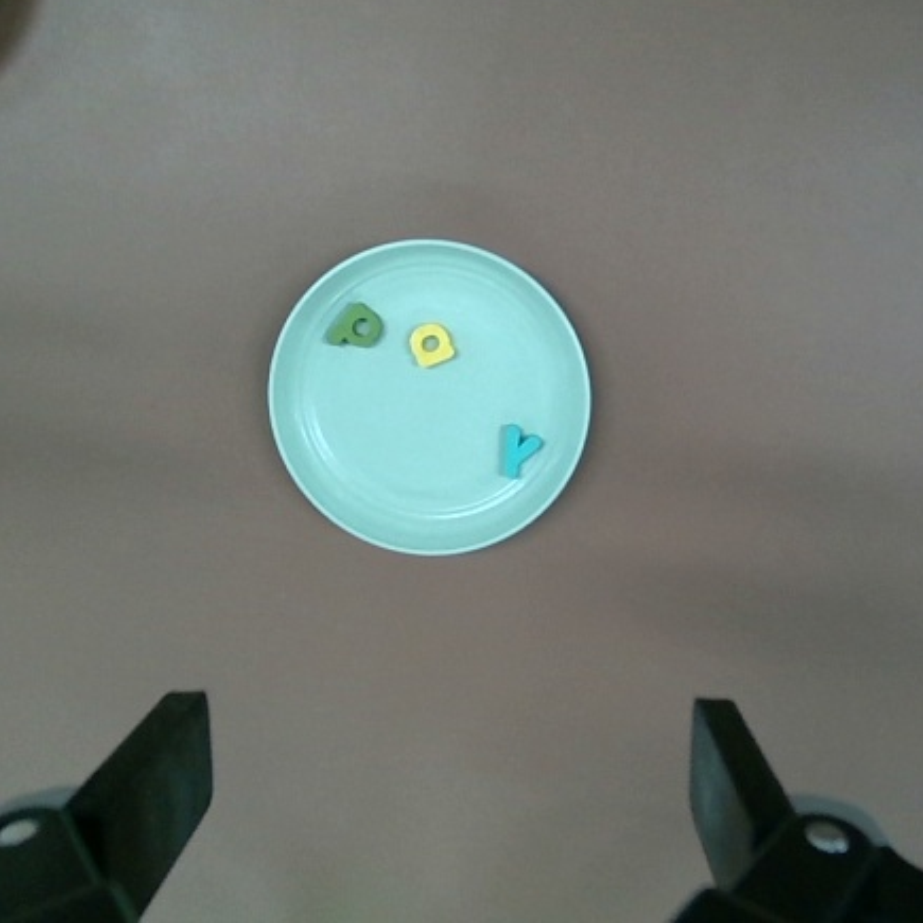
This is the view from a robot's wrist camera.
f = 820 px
(1) How far the fingers are from the blue plate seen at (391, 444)? Report lengths in centimeters. A rough figure will do.
Solution: roughly 38 centimetres
